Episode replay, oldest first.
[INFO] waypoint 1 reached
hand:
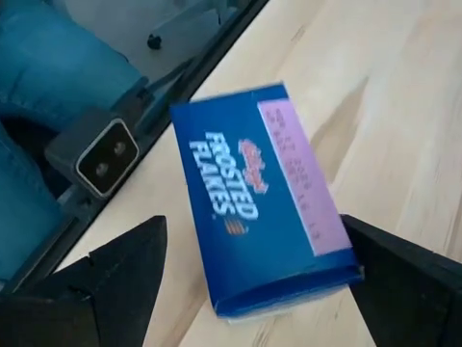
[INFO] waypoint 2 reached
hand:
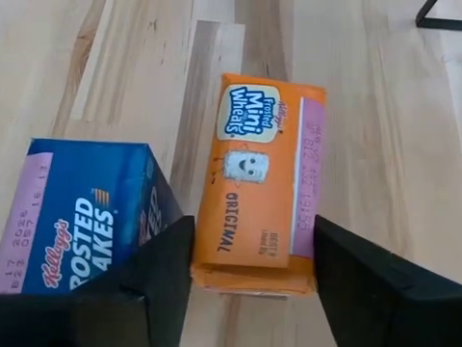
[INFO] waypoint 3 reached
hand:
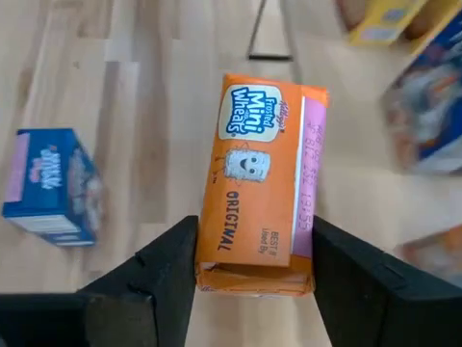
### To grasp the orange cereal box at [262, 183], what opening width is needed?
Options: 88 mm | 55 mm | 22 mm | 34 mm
34 mm

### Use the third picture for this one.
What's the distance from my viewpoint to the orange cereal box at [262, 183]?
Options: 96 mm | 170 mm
96 mm

